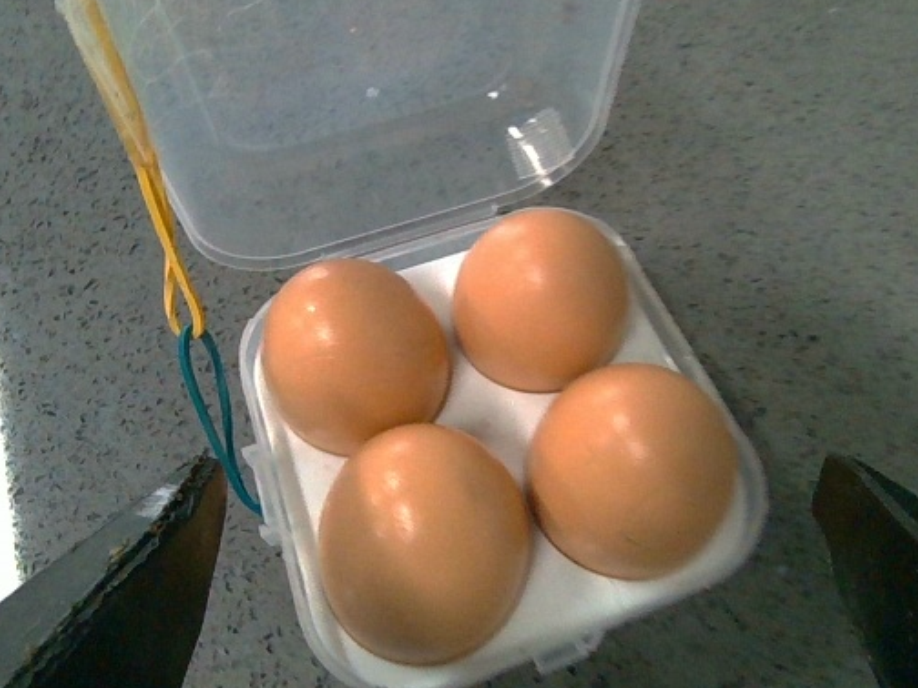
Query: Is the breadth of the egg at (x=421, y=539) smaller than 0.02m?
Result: No.
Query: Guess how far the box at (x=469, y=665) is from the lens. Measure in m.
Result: 0.138m.
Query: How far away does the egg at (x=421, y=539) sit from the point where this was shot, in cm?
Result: 12.7cm.
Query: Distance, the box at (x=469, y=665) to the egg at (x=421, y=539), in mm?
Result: 31mm.
